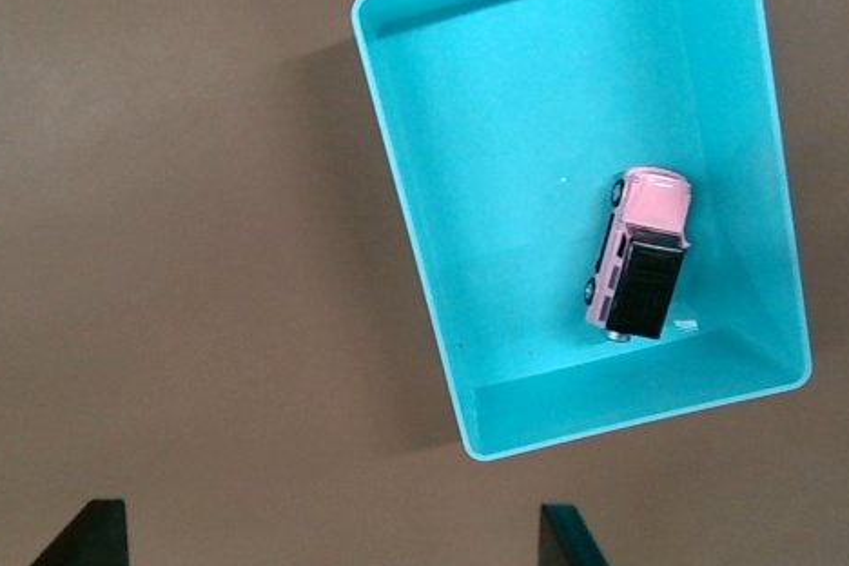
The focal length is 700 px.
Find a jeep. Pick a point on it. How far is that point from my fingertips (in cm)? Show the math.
Where the fingertips would meet: pixel (341, 519), depth: about 16.4 cm
Jeep: pixel (635, 256), depth: about 48.7 cm
Forward = object depth - fingertip depth = 48.7 - 16.4 = 32.3 cm
Right of the fingertips: about 18.3 cm
Down from the fingertips: about -6.5 cm
Distance = sqrt(forward^2 + right^2 + down^2) = sqrt(32.3^2 + 18.3^2 + (-6.5)^2) = 37.7 cm
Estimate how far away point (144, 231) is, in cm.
54.8
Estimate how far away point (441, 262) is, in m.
0.547
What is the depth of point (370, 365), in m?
0.567
